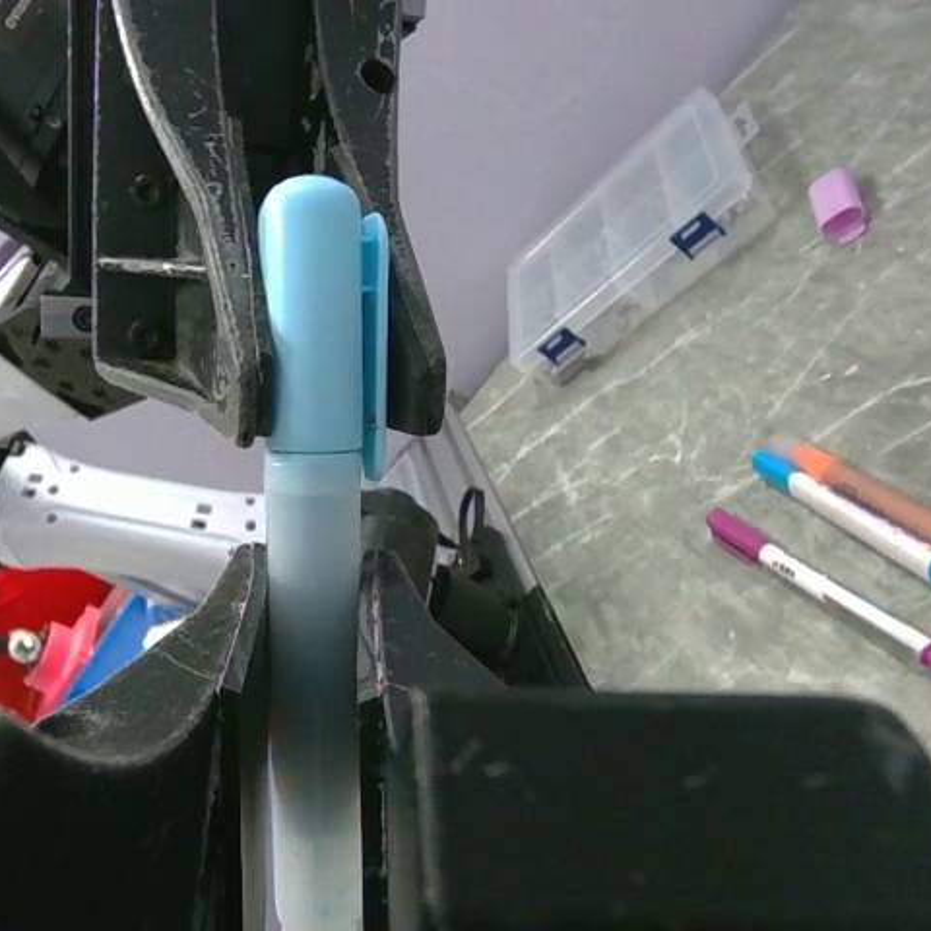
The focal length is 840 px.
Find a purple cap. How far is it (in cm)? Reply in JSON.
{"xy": [836, 202], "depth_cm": 46.3}
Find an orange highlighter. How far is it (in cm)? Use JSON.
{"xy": [819, 464], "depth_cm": 40.0}
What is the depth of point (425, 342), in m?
0.128
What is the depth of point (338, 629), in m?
0.124
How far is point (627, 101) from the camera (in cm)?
66.8
